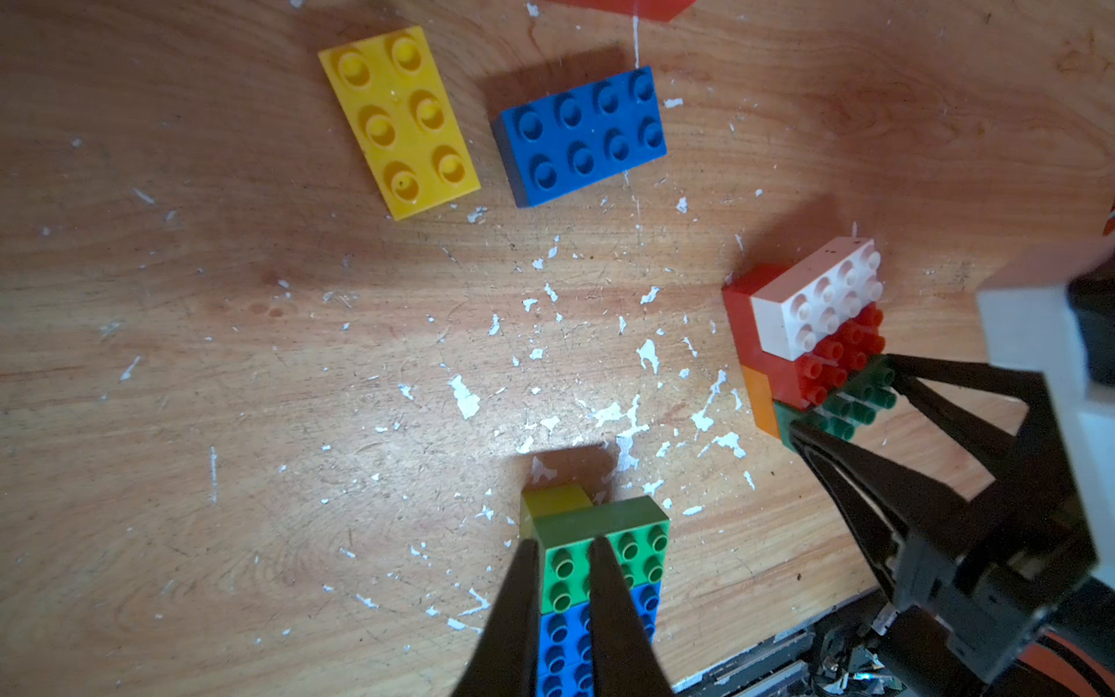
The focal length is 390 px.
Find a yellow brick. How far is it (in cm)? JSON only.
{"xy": [381, 71], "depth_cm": 12.0}
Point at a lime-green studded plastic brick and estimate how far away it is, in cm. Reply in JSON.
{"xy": [633, 521], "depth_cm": 18.4}
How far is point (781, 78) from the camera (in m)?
0.199
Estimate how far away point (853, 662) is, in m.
0.368
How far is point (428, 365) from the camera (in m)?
0.165
